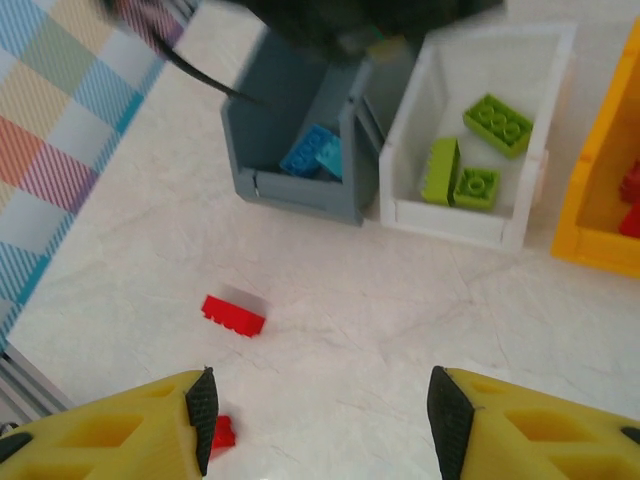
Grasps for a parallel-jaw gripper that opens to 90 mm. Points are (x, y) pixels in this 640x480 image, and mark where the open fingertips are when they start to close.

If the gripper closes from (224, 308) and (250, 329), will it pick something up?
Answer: No

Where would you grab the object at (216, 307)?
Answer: [[227, 338], [245, 298]]

